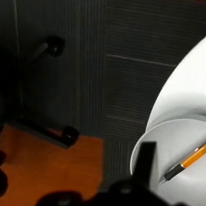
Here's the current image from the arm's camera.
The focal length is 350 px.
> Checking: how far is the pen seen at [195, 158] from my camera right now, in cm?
49.9 centimetres
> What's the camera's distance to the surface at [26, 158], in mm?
1645 millimetres
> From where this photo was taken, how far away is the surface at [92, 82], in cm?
139.5 centimetres
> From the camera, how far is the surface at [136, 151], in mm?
490 millimetres
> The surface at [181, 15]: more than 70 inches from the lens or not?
No
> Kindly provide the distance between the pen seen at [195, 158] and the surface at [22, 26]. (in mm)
1085 millimetres
